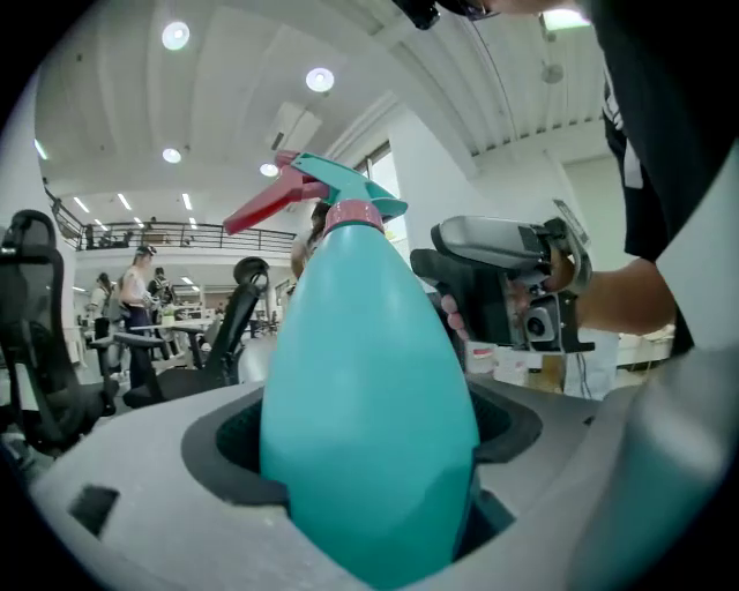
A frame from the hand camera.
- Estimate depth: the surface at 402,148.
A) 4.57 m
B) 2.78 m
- B
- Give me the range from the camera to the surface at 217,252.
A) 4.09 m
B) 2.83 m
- A
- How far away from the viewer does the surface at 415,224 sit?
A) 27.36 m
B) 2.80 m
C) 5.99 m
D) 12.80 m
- B
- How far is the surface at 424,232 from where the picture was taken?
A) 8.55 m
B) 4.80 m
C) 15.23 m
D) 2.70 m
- D
